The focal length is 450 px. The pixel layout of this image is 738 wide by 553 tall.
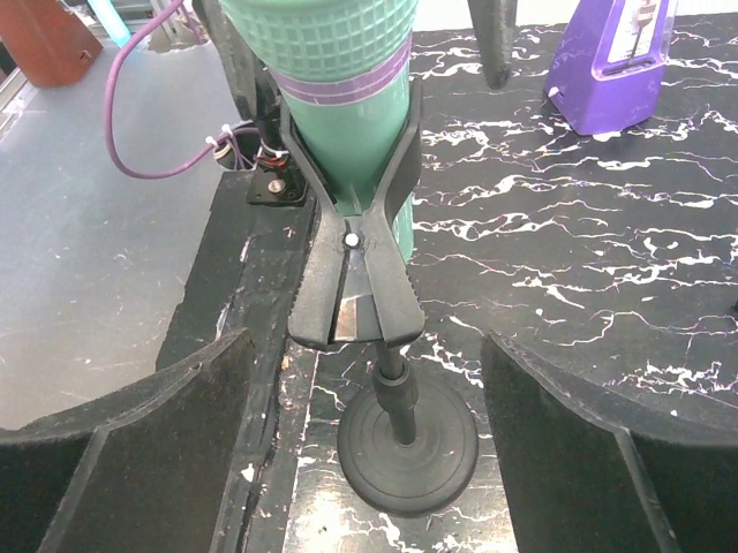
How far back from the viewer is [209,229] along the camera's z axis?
0.507m

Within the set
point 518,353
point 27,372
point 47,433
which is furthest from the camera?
point 27,372

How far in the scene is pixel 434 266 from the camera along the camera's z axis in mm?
443

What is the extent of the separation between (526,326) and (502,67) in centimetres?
28.2

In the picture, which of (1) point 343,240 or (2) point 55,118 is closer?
(1) point 343,240

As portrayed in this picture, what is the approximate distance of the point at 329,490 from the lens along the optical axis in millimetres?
345

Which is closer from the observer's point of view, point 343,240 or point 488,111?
point 343,240

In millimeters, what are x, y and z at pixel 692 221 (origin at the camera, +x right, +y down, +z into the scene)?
(314, -58, 435)

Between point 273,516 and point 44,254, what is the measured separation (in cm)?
41.0

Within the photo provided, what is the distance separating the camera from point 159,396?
0.088 meters

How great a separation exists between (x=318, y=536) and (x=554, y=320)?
0.260 meters

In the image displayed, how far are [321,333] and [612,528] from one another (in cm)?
7.6

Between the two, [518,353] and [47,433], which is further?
[518,353]

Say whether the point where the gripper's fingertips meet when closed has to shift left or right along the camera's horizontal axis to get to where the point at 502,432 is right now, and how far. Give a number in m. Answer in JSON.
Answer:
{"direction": "right", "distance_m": 0.038}

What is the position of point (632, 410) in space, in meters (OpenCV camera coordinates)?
(0.048, 0.023, 0.081)

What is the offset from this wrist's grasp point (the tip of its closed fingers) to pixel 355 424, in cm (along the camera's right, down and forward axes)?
(-1.0, 9.8, 22.0)

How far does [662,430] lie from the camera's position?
67 mm

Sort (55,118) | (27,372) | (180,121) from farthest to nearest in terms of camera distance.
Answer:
1. (55,118)
2. (180,121)
3. (27,372)

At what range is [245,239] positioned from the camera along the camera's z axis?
49.4 centimetres

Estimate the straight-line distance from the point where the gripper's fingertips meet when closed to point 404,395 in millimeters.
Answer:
116

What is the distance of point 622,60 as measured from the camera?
46.2 centimetres

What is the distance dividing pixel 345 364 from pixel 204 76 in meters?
0.530

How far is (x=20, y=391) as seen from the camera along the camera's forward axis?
16.72 inches

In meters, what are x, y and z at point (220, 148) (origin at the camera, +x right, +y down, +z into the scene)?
(-0.191, -0.171, 0.578)

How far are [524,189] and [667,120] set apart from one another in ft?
0.649

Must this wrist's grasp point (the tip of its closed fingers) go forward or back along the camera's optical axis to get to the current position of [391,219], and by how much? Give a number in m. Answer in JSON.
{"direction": "back", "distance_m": 0.020}

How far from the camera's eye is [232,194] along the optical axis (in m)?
0.534
